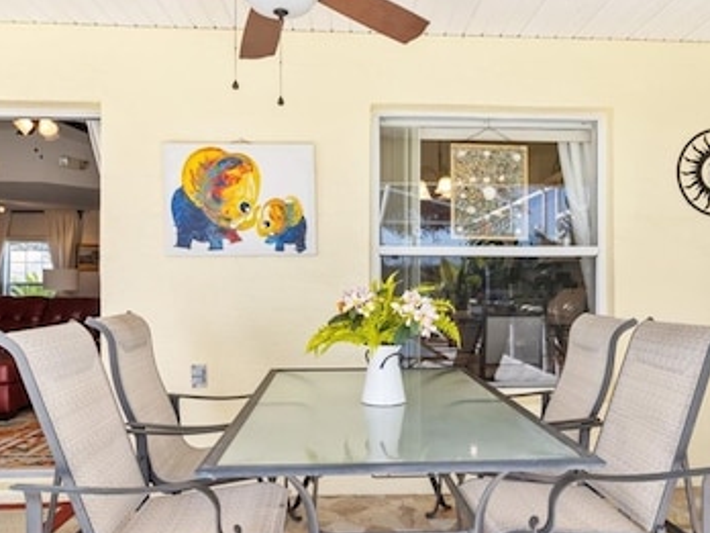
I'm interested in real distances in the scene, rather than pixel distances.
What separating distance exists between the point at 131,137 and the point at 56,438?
2.21 m

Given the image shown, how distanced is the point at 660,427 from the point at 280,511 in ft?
3.93

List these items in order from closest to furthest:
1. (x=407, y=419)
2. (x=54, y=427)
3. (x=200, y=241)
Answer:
(x=54, y=427) < (x=407, y=419) < (x=200, y=241)

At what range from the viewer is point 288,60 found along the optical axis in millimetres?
3594

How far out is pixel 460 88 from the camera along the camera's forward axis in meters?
3.62

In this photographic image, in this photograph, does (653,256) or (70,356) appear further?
(653,256)

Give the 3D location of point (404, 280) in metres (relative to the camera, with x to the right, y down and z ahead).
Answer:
(0.30, 0.09, 3.75)

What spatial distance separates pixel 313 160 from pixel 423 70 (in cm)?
80

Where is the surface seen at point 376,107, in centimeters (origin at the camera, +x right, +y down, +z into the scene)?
(13, -89, 365)

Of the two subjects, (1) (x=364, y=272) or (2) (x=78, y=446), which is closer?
(2) (x=78, y=446)

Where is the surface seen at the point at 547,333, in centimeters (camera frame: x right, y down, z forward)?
(117, 41, 379)

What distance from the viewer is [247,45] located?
8.92 feet

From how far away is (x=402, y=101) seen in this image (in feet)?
11.9

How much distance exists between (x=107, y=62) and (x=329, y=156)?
1296 millimetres

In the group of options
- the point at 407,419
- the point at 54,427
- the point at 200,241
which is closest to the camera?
the point at 54,427

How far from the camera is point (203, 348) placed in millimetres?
3519

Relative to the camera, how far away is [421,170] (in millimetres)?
3793

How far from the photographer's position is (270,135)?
3.58m

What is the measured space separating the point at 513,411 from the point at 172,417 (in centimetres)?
143

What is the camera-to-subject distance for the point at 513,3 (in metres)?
3.19

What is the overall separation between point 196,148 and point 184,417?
1485 millimetres

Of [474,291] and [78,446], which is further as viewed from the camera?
[474,291]

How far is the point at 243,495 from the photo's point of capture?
2106 millimetres
